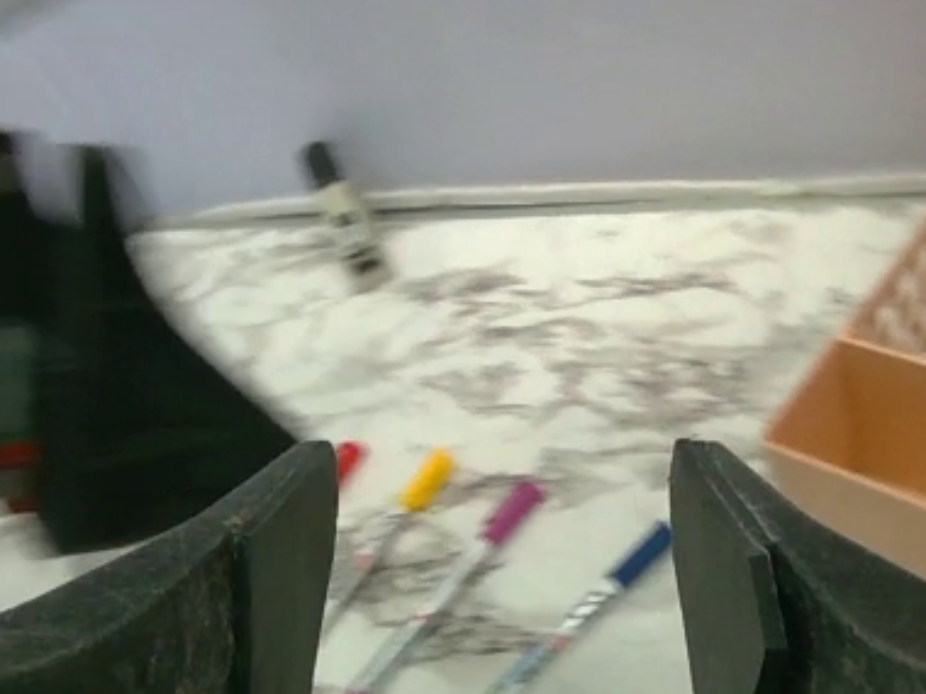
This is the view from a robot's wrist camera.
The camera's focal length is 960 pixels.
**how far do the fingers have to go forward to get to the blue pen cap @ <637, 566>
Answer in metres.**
~0.123 metres

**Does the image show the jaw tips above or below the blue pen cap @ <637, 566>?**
above

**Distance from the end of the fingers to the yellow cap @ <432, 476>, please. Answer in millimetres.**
~389 millimetres

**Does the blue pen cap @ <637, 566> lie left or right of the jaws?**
right

